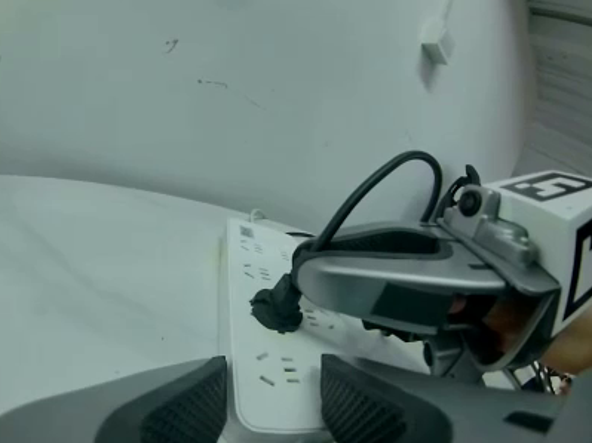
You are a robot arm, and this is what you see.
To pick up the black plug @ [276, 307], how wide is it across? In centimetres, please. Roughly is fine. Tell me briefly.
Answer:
The physical width of the black plug @ [276, 307] comes out to 3 cm.
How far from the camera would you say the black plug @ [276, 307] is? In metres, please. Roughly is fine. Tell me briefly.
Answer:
Relative to the camera, the black plug @ [276, 307] sits at a depth of 0.12 m.
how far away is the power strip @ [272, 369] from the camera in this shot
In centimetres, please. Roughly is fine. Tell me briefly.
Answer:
In this image, the depth of the power strip @ [272, 369] is roughly 10 cm.
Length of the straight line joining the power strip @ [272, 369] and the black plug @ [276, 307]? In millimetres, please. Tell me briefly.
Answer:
As the crow flies, the power strip @ [272, 369] to the black plug @ [276, 307] is 33 mm.
